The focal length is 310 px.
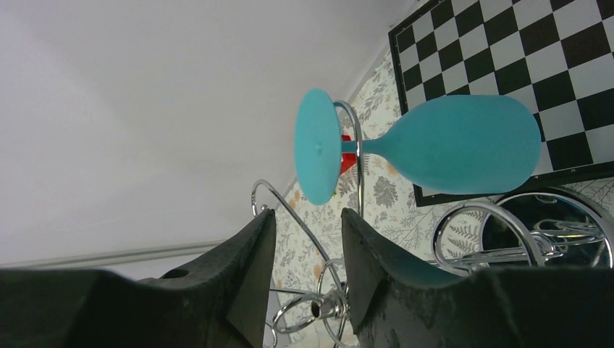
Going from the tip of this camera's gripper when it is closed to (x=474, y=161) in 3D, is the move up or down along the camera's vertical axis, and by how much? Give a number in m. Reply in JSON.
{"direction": "up", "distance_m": 0.029}

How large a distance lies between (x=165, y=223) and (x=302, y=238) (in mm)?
377

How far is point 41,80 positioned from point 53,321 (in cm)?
57.0

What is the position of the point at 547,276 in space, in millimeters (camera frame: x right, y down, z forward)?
(26, 11, 34)

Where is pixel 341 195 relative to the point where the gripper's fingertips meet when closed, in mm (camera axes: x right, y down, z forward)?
(71, 21, 553)

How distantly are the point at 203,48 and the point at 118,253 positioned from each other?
69.0 cm

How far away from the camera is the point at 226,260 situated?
84 mm

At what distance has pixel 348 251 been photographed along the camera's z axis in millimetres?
121

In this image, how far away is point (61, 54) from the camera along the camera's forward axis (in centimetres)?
42.6

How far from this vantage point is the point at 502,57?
0.398 metres

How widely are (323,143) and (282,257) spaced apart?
2.589 feet

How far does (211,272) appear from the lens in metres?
0.075

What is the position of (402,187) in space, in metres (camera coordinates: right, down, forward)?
(0.166, 0.018, 0.560)

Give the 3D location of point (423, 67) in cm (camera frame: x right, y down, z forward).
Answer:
(18.2, -17.5, 49.7)

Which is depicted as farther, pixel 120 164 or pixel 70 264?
pixel 70 264

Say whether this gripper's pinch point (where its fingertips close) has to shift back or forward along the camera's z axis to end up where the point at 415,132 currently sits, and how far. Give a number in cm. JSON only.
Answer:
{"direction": "forward", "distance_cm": 6.5}

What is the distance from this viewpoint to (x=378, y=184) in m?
0.609

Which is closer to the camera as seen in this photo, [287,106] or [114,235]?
[287,106]

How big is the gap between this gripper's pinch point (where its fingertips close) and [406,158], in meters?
0.099

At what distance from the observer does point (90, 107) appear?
1.647ft

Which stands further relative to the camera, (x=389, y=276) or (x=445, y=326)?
(x=389, y=276)

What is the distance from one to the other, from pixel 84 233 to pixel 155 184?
24.1cm

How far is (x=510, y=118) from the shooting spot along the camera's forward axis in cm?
21.6

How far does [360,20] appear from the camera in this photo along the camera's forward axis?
0.544 meters

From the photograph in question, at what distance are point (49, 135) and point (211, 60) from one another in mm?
298

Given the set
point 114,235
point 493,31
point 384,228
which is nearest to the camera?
point 493,31

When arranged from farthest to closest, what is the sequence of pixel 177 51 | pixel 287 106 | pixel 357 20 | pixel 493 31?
pixel 287 106, pixel 357 20, pixel 177 51, pixel 493 31
